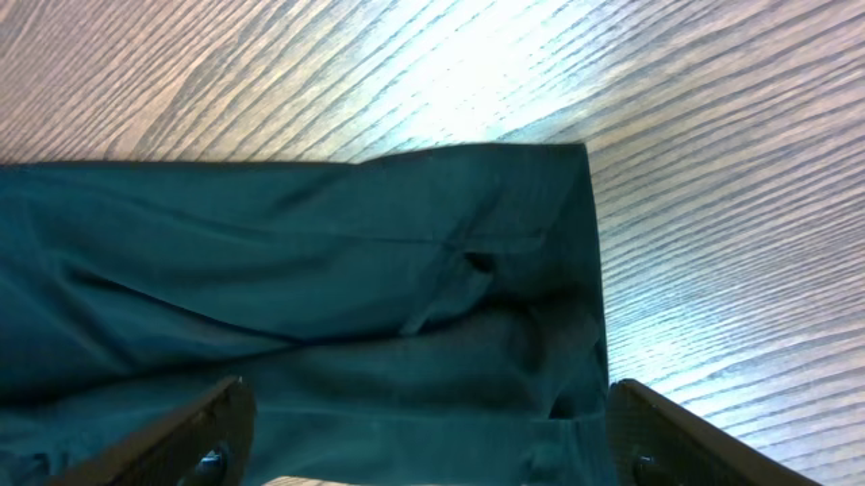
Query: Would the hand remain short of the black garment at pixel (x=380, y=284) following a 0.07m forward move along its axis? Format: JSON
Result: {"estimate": true}
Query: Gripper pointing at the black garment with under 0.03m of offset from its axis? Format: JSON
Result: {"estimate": false}
